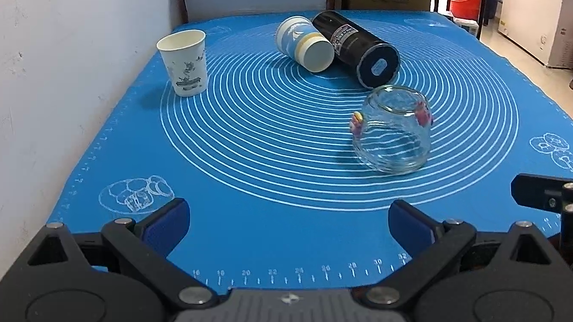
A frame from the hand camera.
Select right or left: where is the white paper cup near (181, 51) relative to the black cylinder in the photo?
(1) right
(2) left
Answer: (2) left
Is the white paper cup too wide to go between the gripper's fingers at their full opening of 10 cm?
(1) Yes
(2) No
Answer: (2) No
